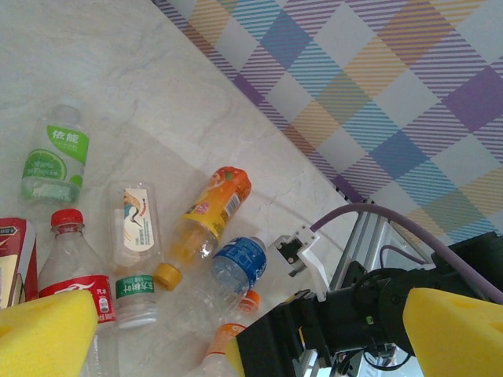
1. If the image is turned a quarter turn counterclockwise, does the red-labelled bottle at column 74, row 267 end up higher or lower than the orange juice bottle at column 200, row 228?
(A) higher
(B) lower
(B)
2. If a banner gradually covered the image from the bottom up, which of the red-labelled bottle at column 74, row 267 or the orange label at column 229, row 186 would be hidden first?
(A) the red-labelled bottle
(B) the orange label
(A)
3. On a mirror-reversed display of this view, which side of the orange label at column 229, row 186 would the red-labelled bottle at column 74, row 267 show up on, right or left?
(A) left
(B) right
(B)
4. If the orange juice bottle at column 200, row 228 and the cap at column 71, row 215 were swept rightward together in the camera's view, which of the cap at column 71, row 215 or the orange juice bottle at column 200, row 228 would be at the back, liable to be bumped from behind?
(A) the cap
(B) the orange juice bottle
(A)
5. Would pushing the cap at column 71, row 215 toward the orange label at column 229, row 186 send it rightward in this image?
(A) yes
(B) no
(A)
